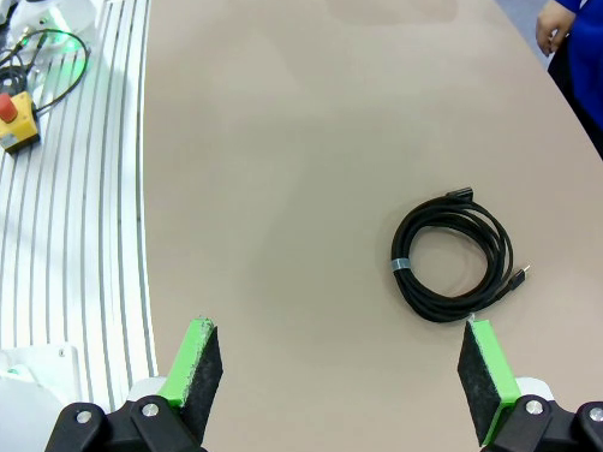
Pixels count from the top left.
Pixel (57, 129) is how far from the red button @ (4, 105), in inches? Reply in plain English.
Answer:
Measured in 3D, the distance from the red button @ (4, 105) to pixel (57, 129) is 4.7 inches.
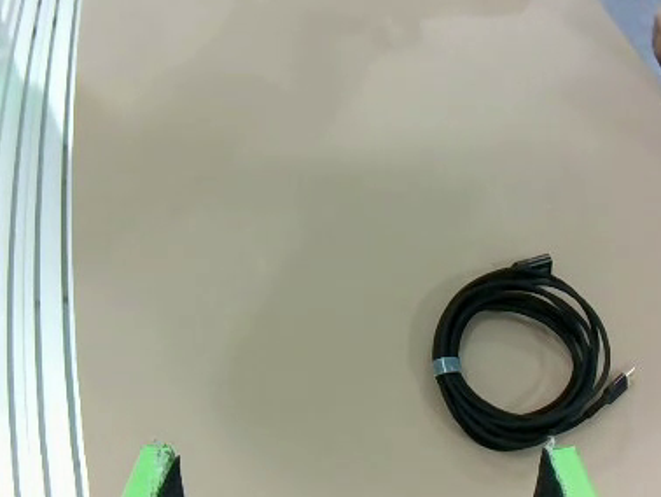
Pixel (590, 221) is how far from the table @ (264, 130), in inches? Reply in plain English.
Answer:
Measured in 3D, the distance from the table @ (264, 130) to pixel (590, 221) is 11.3 inches.
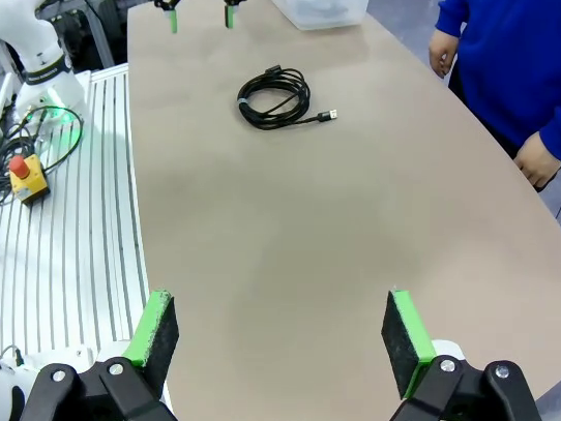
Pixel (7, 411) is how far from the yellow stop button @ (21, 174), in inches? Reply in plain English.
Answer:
Measured in 3D, the distance from the yellow stop button @ (21, 174) to pixel (7, 411) is 20.6 inches.
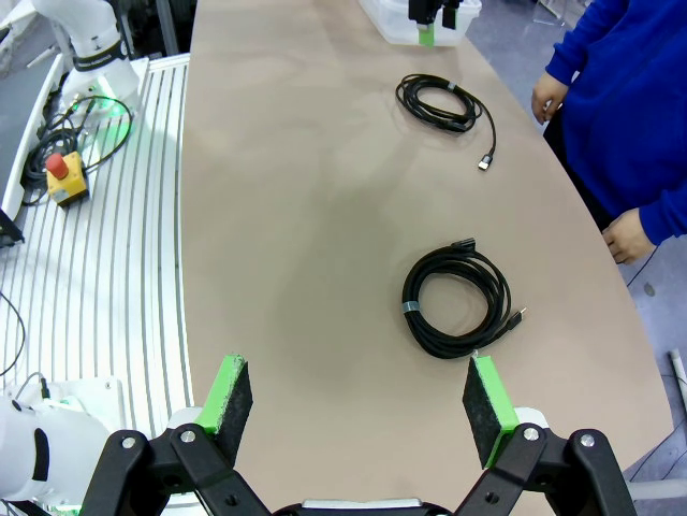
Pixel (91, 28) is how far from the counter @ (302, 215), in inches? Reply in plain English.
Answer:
Measured in 3D, the distance from the counter @ (302, 215) to pixel (91, 28) is 26.0 inches.
